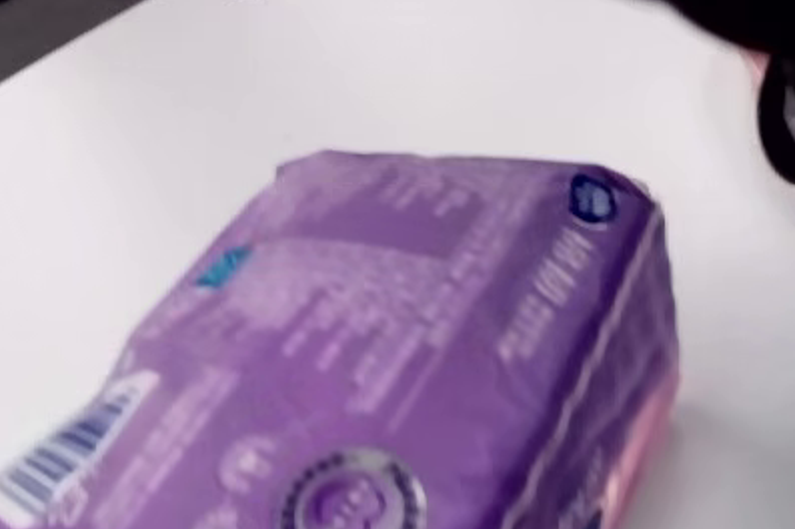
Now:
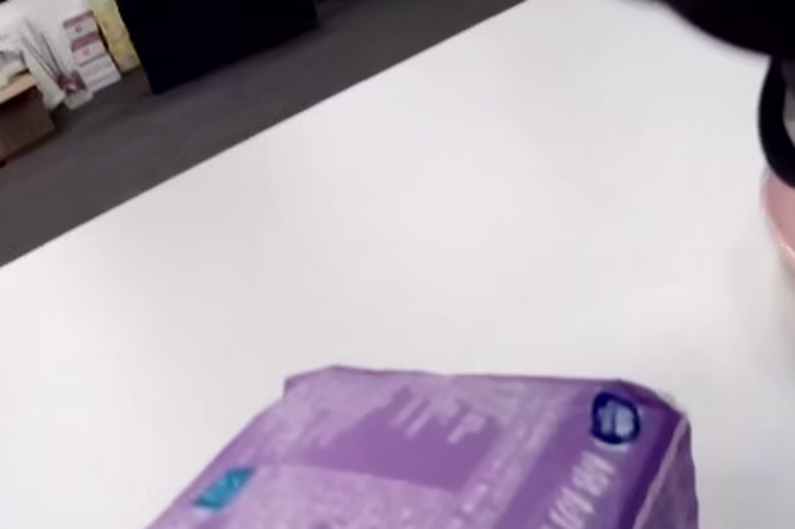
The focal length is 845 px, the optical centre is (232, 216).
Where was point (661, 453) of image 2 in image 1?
[638, 237]
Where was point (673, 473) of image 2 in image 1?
[650, 262]
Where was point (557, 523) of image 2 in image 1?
[542, 294]
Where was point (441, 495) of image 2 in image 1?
[430, 263]
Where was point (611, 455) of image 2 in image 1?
[590, 233]
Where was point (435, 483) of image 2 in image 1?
[424, 252]
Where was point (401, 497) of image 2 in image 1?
[394, 266]
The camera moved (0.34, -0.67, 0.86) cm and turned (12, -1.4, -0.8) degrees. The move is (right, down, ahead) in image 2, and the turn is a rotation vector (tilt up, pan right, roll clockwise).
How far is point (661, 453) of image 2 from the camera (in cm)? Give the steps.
Match in image 1: (638, 237)
Lens distortion: too large to triangulate
Estimated depth ≈ 11.8 cm
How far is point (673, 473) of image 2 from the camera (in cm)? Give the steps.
Match in image 1: (650, 262)
Lens distortion: too large to triangulate
Estimated depth ≈ 12.1 cm
